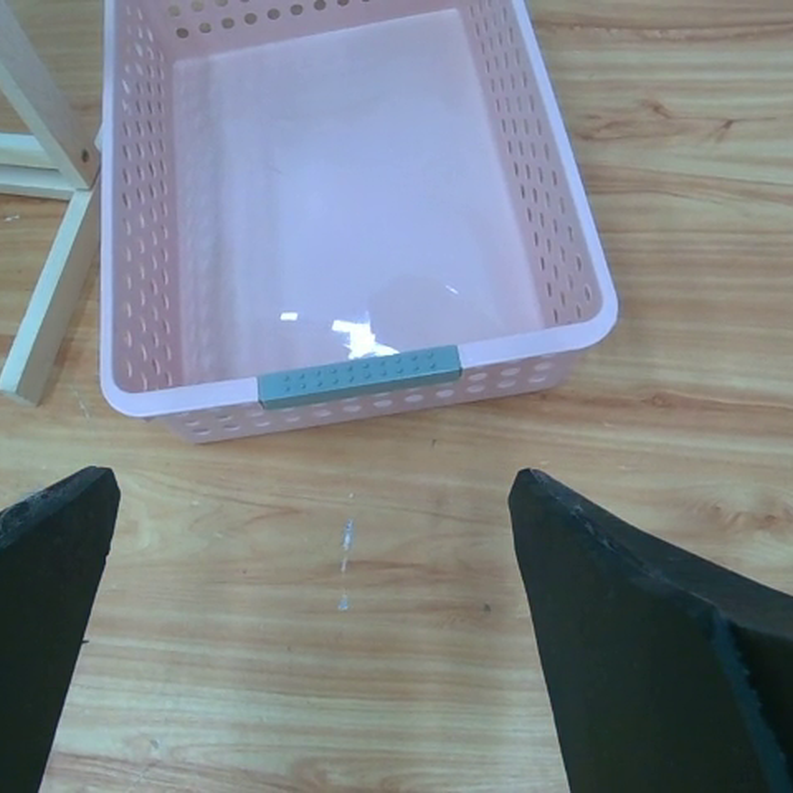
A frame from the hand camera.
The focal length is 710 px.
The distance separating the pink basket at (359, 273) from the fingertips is 25 cm.
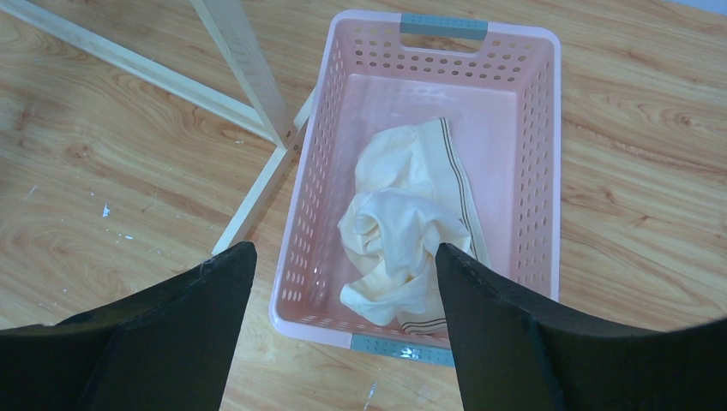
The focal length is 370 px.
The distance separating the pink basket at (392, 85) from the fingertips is 31 cm.
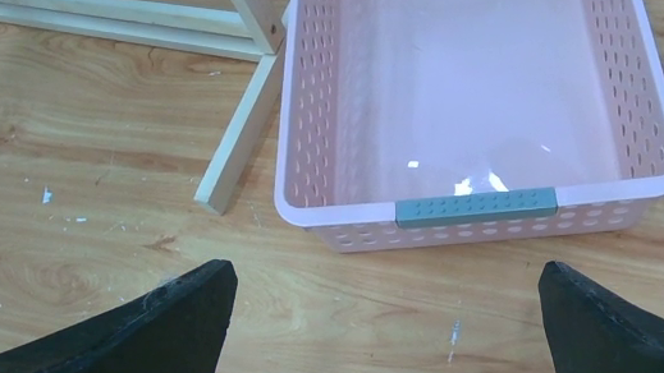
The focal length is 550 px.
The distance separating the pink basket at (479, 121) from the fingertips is 26 cm.
